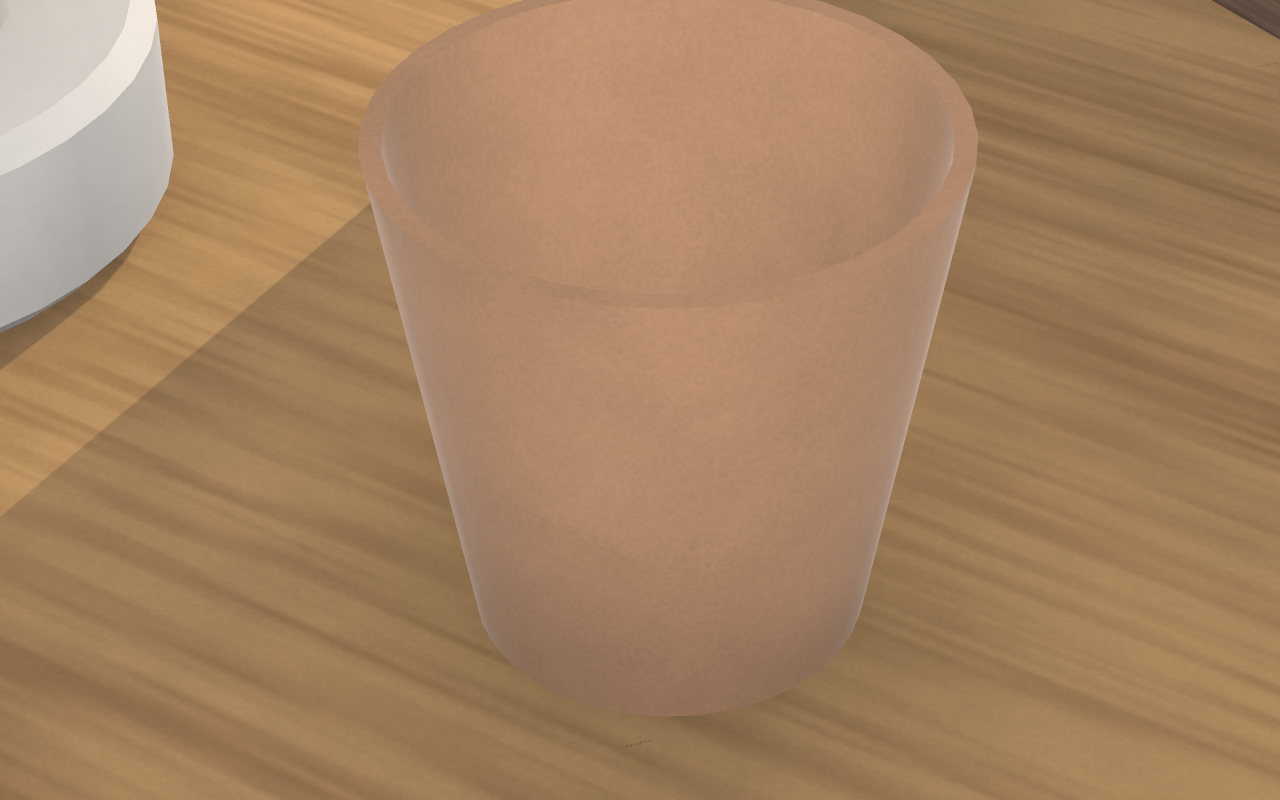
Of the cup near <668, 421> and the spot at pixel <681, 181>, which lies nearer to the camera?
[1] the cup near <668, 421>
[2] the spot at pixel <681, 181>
[1]
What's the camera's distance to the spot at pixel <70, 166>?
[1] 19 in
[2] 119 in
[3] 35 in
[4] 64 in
[1]
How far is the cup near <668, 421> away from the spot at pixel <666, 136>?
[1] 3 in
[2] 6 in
[1]
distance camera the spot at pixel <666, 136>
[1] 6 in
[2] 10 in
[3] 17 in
[3]
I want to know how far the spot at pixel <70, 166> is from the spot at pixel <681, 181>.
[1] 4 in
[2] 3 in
[1]
